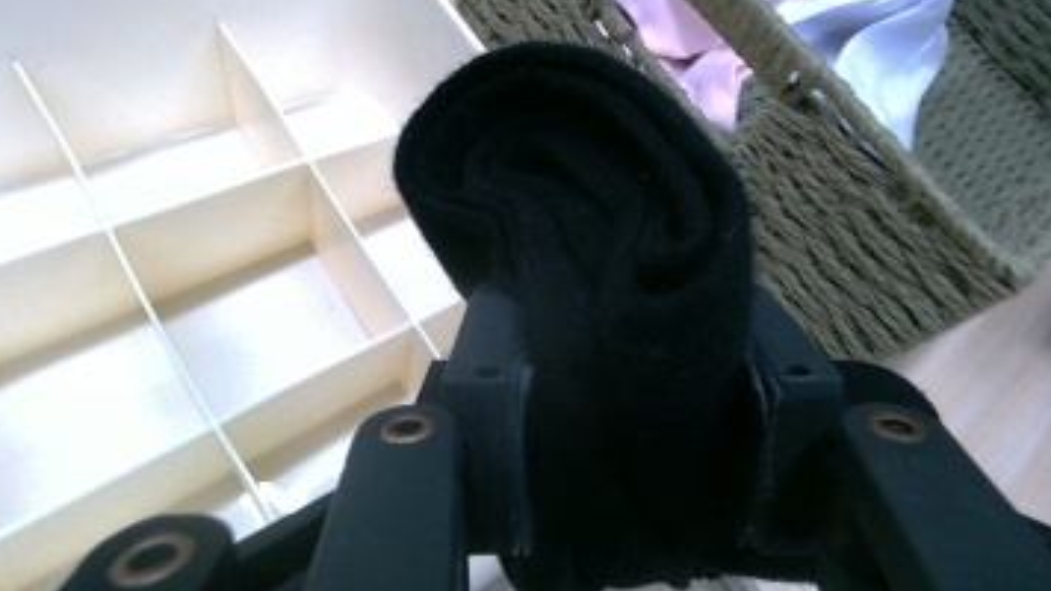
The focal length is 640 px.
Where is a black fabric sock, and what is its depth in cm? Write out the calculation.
Position in the image: (571, 187)
Endpoints: (530, 44), (680, 585)
Apparent span = sqrt((680 - 530)**2 + (585 - 44)**2) = 561 px
True span ~ 7.6 cm
Distance from the camera = focal length * true span / apparent span = 640 * 7.6 / 561 = 8.7 cm
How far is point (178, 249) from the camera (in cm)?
19.4
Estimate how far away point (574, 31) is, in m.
0.264
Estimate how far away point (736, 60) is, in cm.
30.7
